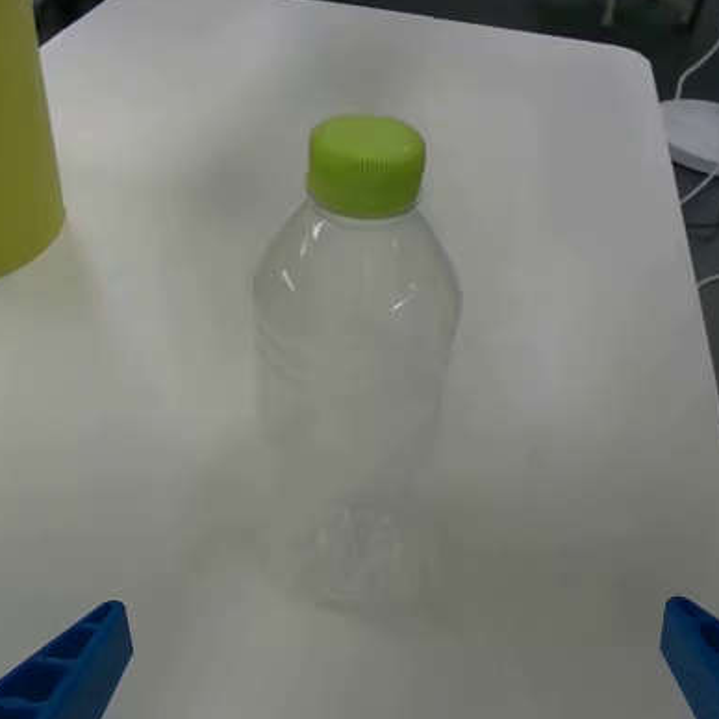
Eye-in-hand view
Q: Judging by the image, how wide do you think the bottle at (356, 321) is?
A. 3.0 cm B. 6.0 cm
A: B
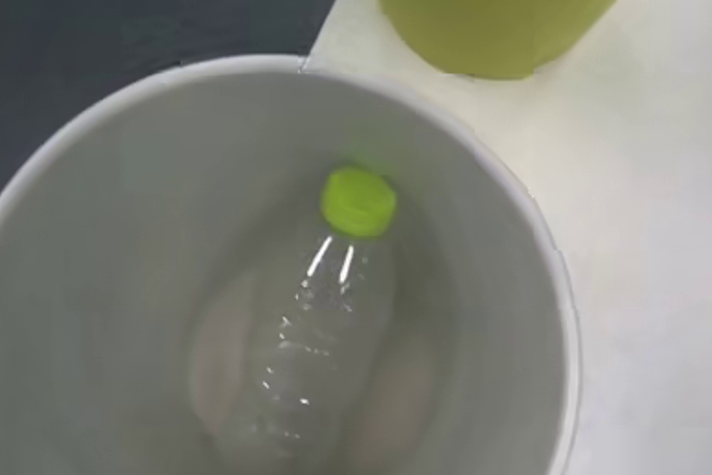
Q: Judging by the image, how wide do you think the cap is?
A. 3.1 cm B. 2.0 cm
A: A
